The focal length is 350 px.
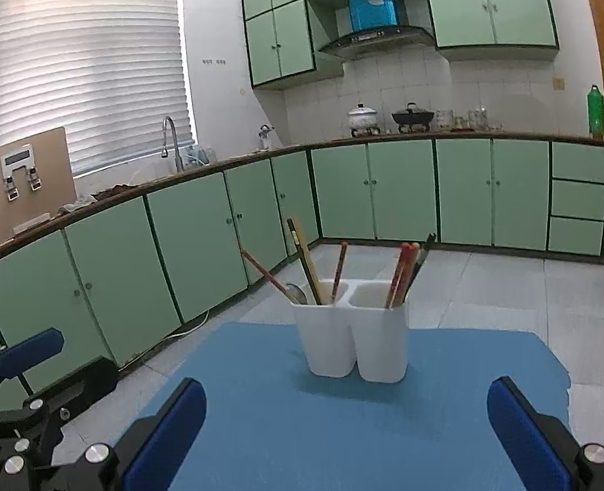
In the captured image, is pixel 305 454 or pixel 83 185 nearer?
pixel 305 454

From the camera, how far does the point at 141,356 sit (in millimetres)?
1483

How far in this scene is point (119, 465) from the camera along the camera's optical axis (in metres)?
0.065

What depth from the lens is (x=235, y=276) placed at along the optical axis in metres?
1.945

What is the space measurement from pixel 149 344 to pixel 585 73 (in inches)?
124.98

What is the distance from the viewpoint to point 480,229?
6.484 feet

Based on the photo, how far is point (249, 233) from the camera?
6.655 ft

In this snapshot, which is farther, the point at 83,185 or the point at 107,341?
the point at 83,185

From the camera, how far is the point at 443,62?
2.175m

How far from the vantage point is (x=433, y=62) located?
87.33 inches

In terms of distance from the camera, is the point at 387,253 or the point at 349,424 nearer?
the point at 349,424

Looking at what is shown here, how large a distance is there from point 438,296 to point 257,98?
2204 millimetres

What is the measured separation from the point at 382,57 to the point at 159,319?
2.432m

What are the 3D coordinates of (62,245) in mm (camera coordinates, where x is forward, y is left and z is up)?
(1170, 994, 34)

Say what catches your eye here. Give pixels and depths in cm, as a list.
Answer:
- cups [359,338]: 42.0 cm

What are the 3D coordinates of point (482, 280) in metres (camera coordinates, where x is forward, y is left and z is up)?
(1.679, -0.972, -0.176)

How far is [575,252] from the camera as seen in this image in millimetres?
1621

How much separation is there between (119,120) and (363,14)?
5.943 ft
